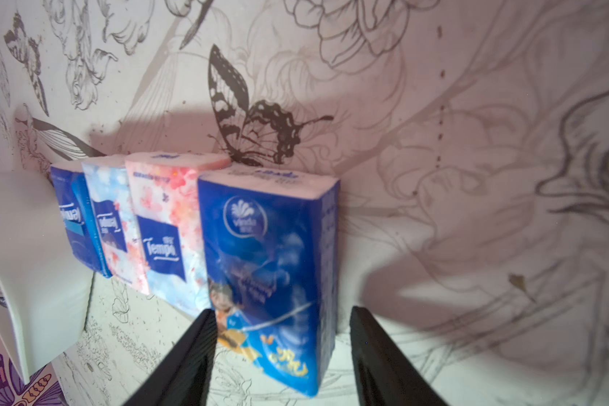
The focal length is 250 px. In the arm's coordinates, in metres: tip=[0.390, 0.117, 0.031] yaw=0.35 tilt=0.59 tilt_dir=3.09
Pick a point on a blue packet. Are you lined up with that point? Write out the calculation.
Blue packet: pixel (65, 172)
Spot straight below the gripper: (285, 323)
Offset right in the picture ≈ -0.169 m
Offset up in the picture ≈ 0.037 m
Picture right, in the arm's axes = (cos(yaw), sin(yaw)) = (cos(0.35), sin(0.35)) = (0.939, 0.343)
Picture up, in the arm's axes = (-sin(yaw), cos(yaw)) = (-0.343, 0.939)
Move = offset right × picture right + offset up × picture up = -0.169 × (0.939, 0.343) + 0.037 × (-0.343, 0.939) = (-0.171, -0.023) m
Goal = tip + move = (0.390, 0.117) + (-0.171, -0.023) = (0.219, 0.094) m
Length of the move = √((-0.171)² + (-0.023)²) = 0.173 m
Lined up (within 0.02 m)? 0.173 ≥ 0.02, so no
